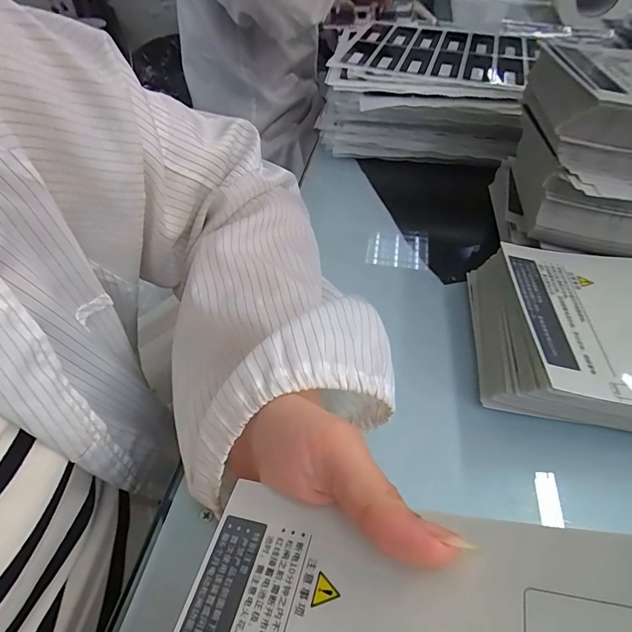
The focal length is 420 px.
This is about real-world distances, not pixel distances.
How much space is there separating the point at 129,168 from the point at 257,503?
0.19m

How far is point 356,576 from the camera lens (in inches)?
5.66

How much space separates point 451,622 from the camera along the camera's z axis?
0.401 ft

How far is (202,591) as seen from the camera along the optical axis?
16.0cm

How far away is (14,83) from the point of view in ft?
0.62

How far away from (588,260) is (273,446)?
0.27 metres

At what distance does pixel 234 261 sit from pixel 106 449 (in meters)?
0.14

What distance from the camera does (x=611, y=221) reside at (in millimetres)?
305

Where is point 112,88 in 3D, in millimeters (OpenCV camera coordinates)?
(-107, -120, 220)

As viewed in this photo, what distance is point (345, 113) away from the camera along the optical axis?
457mm

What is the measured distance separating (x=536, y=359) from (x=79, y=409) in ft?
0.85

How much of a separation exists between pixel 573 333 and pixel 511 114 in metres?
0.27

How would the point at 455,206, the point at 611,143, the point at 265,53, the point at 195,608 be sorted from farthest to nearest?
the point at 265,53 > the point at 455,206 > the point at 611,143 > the point at 195,608

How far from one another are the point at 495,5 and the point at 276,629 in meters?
1.39

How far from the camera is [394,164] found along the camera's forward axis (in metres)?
0.49

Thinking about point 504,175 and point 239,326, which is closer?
point 239,326

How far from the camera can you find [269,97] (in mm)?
871

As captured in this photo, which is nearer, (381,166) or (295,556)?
(295,556)

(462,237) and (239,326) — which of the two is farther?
(462,237)

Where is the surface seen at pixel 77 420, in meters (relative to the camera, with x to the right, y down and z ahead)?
(-0.132, 0.058, 0.232)

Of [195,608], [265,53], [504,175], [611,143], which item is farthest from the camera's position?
[265,53]

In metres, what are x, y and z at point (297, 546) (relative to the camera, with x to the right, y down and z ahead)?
(-0.007, 0.088, 0.160)

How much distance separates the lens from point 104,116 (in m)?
0.22
